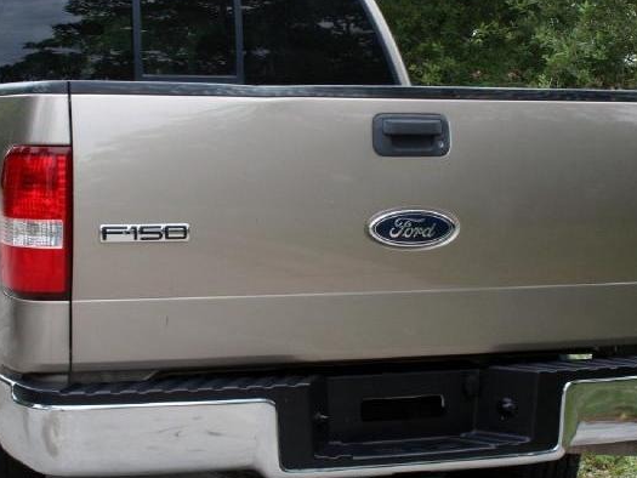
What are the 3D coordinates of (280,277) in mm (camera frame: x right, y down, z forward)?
(-99, 100, 3449)

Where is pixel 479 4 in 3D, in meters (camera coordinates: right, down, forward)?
(1.33, -1.94, 10.92)

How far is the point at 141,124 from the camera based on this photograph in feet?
10.8

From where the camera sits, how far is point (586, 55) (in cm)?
947

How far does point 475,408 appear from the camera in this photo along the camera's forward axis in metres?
3.74

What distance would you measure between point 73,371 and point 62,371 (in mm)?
28

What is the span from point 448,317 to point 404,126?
1.79ft

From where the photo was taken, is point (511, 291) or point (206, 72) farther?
point (206, 72)

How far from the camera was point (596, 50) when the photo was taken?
947 cm

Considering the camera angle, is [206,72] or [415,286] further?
[206,72]

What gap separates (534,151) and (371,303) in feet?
2.06

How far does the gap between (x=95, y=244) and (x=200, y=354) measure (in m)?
0.41

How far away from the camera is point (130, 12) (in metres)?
5.13

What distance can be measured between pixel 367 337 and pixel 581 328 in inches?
26.3

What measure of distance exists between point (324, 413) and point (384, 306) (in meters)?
0.33

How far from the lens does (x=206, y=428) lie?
3351 millimetres

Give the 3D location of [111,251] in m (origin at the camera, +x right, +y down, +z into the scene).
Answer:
(-0.52, 0.03, 3.28)

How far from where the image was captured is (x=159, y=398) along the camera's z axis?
10.9 feet

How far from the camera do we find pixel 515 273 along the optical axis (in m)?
3.69

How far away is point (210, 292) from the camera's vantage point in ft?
11.1

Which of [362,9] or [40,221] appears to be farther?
[362,9]
